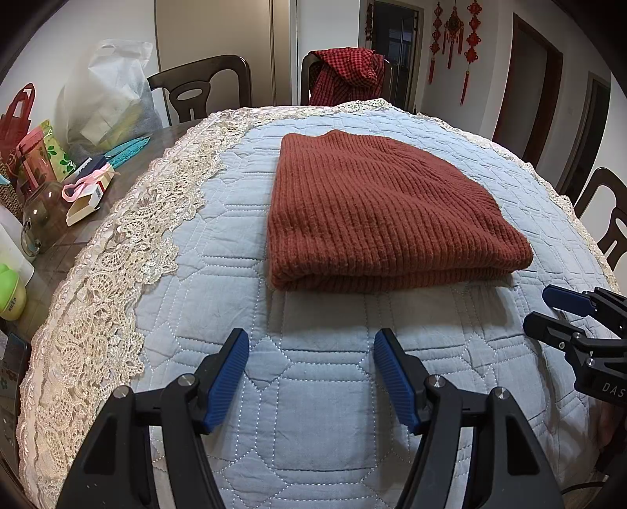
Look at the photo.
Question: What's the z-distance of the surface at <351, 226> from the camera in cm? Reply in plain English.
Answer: About 12.2 cm.

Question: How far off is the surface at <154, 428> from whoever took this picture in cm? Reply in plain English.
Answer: 8.3 cm or so.

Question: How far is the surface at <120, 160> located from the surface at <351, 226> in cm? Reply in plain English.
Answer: Around 50.3 cm.

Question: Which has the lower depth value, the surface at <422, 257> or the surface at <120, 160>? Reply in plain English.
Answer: Pretty sure it's the surface at <422, 257>.

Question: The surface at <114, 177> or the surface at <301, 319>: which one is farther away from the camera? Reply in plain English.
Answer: The surface at <114, 177> is further.

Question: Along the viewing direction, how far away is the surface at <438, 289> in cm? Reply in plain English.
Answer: The surface at <438, 289> sits about 14.1 cm away.

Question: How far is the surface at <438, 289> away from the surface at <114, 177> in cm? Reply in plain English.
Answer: Looks like 47.9 cm.

